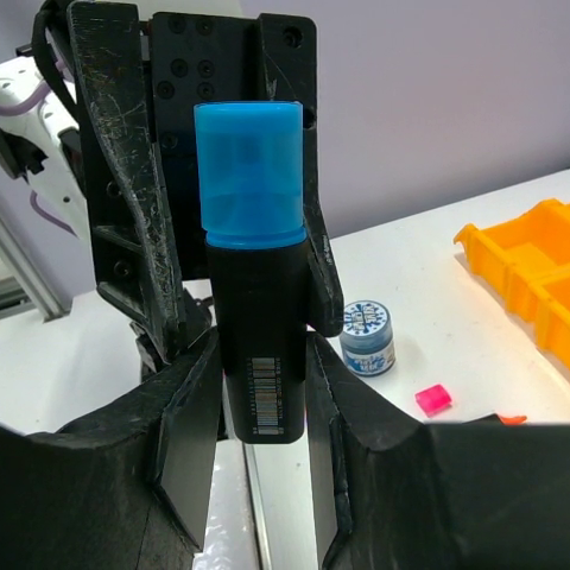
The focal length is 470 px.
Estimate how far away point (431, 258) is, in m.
0.721
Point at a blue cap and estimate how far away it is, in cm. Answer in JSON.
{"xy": [249, 141], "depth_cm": 10.8}
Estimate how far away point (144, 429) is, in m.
0.072
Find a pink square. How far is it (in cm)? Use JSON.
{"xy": [434, 400], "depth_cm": 51.6}
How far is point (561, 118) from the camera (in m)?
0.830
